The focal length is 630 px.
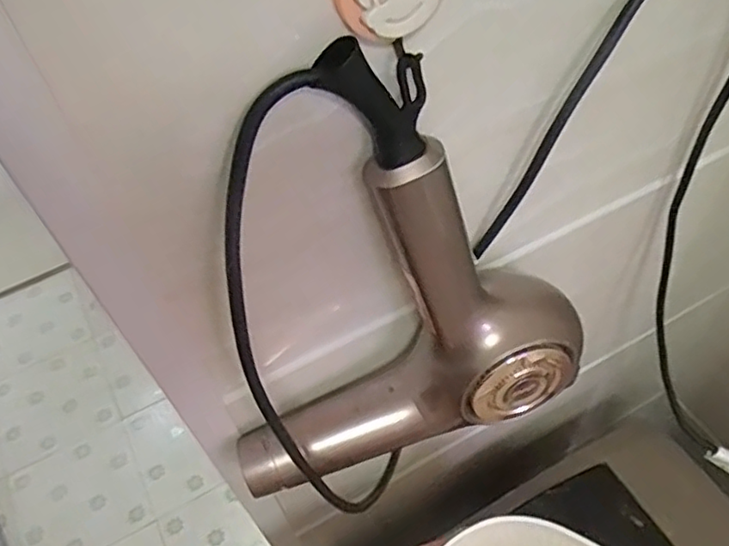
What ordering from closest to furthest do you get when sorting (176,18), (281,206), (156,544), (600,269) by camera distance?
(176,18) → (281,206) → (600,269) → (156,544)

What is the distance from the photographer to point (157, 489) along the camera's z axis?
5.067ft

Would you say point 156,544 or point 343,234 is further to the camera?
point 156,544

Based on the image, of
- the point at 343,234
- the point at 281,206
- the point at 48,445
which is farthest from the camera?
the point at 48,445

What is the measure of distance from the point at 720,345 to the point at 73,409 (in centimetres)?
152.0

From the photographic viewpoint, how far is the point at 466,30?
0.924 feet

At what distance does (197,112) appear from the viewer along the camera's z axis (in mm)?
250

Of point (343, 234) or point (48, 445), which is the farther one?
point (48, 445)

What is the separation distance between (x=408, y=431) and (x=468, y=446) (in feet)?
1.006

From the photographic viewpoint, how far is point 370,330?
0.423 metres

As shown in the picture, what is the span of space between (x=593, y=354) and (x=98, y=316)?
5.081 feet

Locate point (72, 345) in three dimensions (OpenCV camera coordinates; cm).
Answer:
(-81.9, 20.4, 179.2)

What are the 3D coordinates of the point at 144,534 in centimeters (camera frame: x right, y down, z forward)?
(-50.3, 59.9, 146.1)

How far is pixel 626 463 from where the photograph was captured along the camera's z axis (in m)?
0.696

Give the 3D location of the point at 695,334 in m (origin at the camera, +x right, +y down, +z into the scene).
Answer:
(0.455, 0.084, 0.865)

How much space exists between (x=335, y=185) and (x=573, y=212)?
21.0 cm

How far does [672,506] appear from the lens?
2.208 feet

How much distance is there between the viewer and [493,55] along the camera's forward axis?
30.2 centimetres

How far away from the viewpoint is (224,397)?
1.294 ft

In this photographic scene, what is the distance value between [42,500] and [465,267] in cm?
154.3

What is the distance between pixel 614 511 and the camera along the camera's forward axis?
0.650 metres

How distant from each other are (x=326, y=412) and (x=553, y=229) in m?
0.204

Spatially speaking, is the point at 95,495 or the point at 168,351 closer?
the point at 168,351
